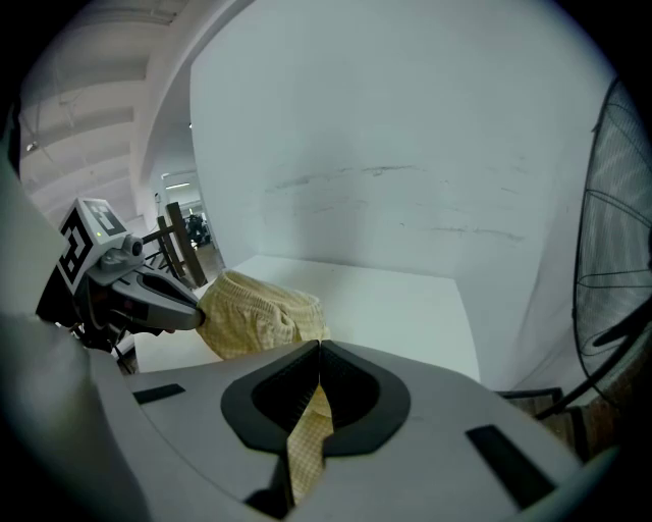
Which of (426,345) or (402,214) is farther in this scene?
(402,214)

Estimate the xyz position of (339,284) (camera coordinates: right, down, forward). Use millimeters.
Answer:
(50, 63, 428)

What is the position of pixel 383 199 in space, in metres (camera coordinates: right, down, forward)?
(0.168, -0.173, 0.385)

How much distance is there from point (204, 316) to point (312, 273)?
1.238 ft

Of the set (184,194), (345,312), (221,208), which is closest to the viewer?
(345,312)

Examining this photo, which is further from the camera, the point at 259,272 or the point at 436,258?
the point at 259,272

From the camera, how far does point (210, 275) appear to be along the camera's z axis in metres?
2.592

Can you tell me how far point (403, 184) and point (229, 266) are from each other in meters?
1.072

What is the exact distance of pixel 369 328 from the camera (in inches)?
11.19

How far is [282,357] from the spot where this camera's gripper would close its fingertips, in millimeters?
31

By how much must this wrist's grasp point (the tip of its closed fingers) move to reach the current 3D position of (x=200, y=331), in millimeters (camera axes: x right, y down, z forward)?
(-139, 30, 40)

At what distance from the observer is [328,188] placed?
44.4cm

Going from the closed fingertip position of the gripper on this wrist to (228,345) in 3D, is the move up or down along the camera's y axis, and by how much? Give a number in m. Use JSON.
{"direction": "down", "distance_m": 0.033}

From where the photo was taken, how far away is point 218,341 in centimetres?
13.6

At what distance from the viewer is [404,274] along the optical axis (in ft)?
1.390

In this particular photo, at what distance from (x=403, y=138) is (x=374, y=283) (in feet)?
1.279

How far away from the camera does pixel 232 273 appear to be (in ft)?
0.491

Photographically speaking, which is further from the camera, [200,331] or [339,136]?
[339,136]

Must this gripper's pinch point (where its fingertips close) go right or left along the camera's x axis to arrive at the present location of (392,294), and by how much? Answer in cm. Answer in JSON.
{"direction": "right", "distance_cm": 18.4}

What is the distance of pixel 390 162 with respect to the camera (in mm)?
335

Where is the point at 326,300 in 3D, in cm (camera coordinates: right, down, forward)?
(1.2, 9.4, 37.9)

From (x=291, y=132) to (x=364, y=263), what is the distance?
1.627 ft

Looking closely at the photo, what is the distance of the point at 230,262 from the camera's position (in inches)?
36.74

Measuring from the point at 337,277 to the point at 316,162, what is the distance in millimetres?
361

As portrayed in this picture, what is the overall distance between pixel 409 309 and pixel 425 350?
0.104 metres

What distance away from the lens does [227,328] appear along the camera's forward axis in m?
0.134

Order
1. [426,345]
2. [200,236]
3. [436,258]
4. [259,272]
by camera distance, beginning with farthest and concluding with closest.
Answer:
[200,236] → [259,272] → [436,258] → [426,345]
